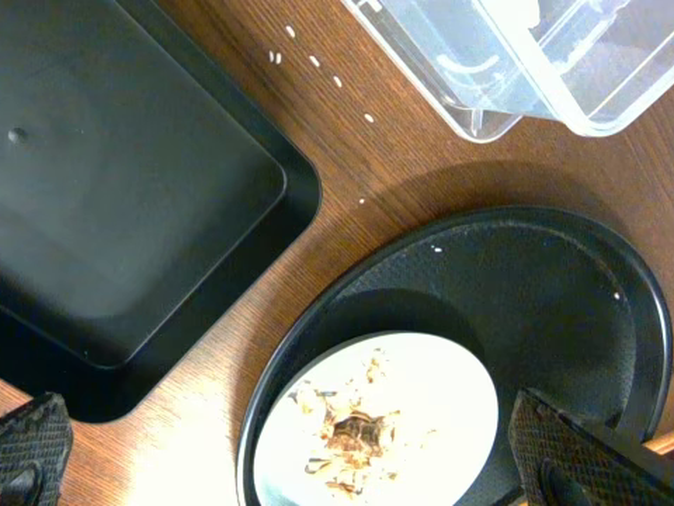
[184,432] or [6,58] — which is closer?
[6,58]

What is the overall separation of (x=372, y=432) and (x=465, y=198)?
17.4 centimetres

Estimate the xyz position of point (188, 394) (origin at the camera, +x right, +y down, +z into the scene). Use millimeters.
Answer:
(-99, 94, 294)

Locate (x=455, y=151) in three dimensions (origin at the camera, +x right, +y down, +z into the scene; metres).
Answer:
(0.076, -0.066, 0.303)

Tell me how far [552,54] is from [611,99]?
101 mm

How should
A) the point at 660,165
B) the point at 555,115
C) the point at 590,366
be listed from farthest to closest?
the point at 590,366
the point at 660,165
the point at 555,115

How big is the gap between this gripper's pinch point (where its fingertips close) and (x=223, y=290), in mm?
177

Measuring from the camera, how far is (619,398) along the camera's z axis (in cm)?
42.4

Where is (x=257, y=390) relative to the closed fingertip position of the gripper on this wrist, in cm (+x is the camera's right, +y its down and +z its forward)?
(-4.1, 5.3, 19.2)

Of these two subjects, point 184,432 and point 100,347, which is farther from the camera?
point 184,432

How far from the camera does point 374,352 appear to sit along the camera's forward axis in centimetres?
31.7

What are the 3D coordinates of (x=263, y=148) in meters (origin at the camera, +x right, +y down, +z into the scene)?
(-0.043, -0.060, 0.258)

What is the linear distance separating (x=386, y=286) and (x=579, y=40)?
0.195m

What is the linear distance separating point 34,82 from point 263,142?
119 millimetres

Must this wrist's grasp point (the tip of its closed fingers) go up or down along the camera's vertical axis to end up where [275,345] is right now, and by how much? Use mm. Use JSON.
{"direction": "down", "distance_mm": 28}

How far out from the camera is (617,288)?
0.379 metres

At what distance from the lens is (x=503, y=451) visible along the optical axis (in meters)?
0.401

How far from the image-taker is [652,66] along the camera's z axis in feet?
0.696

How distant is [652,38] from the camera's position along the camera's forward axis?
225 millimetres

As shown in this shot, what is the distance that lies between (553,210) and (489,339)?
0.346 feet

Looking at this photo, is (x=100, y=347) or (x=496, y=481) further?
(x=496, y=481)

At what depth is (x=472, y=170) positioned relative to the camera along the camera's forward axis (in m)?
0.311

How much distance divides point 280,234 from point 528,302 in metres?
0.208

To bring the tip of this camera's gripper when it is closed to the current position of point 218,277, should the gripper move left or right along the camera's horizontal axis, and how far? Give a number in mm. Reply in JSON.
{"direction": "left", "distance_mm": 61}

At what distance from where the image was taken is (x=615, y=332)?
0.396m

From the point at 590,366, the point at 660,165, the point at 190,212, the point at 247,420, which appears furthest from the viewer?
the point at 590,366

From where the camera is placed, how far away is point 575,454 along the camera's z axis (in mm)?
79
